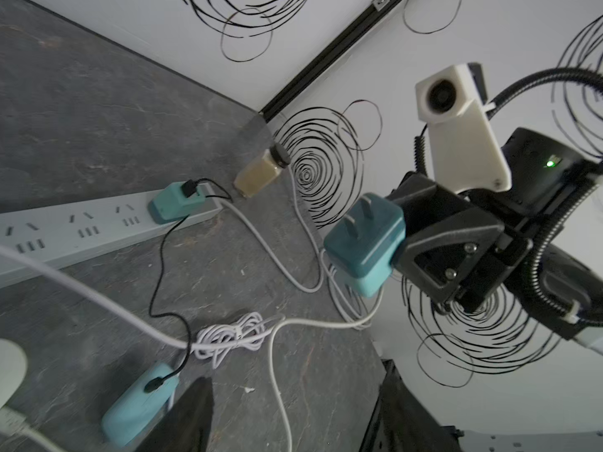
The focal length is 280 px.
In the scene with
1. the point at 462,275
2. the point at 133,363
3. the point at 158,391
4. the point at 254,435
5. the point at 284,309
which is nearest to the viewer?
the point at 462,275

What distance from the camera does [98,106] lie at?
0.346m

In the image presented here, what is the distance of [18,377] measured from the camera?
0.176m

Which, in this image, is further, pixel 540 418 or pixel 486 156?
pixel 540 418

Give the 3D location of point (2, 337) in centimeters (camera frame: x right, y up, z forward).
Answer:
(-21.3, -7.4, 19.4)

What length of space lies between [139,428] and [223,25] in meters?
0.604

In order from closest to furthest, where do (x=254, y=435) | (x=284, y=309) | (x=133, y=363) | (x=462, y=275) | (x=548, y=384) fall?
(x=462, y=275) < (x=133, y=363) < (x=254, y=435) < (x=284, y=309) < (x=548, y=384)

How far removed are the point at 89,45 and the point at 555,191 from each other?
55.4 centimetres

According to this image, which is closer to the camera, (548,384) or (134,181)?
(134,181)

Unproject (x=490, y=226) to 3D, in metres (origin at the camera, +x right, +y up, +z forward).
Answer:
(0.120, 0.000, 0.180)

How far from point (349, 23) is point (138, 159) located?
606 millimetres

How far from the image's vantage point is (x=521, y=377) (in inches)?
23.72

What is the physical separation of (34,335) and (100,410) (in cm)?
7.4

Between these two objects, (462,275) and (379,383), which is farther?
(379,383)

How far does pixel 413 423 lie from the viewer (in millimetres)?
70

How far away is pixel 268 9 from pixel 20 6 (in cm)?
38.9

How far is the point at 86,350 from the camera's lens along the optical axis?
0.746ft

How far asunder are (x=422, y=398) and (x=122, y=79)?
86.7 cm

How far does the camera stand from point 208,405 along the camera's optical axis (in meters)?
0.088

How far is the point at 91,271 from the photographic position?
257 millimetres

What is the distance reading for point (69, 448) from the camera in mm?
196

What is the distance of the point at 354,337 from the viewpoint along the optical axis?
62.0 cm

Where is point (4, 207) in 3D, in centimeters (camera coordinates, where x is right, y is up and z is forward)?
(-24.7, 1.5, 22.5)
